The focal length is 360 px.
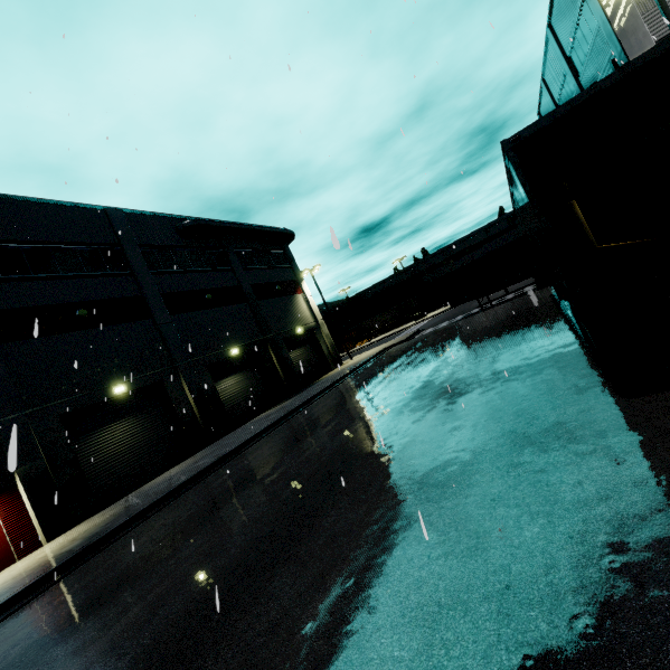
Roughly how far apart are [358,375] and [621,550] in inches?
789

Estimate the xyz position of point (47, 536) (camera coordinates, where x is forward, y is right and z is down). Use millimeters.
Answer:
(13640, -10604, 7427)

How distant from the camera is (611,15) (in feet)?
49.8

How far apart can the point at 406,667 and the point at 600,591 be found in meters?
1.53

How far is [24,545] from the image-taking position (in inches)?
521

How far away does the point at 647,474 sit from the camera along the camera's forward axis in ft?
11.3

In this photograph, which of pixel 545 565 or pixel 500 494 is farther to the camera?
pixel 500 494

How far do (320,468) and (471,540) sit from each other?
4982 mm

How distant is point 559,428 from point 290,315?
2755cm

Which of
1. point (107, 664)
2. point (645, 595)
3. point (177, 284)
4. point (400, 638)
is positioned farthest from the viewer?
point (177, 284)

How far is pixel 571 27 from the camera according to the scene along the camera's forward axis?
1976 centimetres

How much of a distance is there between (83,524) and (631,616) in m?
17.5

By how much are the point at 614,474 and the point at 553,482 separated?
59cm

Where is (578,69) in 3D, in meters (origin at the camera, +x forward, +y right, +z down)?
(21.88, 15.40, -16.73)

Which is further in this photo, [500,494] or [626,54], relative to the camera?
[626,54]

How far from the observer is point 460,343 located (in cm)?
1629

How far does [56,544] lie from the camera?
500 inches

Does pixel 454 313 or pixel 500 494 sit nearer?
pixel 500 494

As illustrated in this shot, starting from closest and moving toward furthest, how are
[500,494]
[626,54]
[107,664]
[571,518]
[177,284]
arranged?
[571,518] → [500,494] → [107,664] → [626,54] → [177,284]

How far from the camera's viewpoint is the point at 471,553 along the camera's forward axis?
11.6 ft

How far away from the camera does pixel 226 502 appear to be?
29.8 ft

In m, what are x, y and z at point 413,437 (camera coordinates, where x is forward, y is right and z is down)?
(7.38, 1.63, 2.11)

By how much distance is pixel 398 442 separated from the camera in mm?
7523
